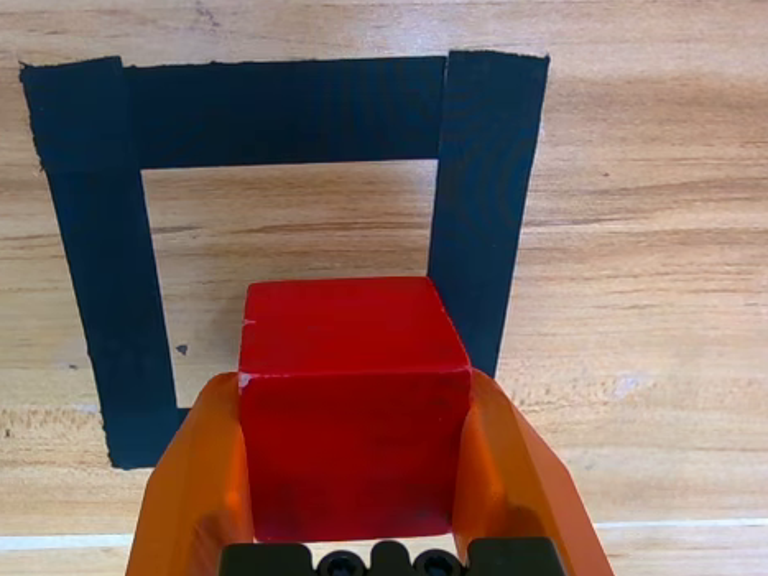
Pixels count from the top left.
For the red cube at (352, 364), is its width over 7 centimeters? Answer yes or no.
no

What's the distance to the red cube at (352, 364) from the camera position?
4.3 inches

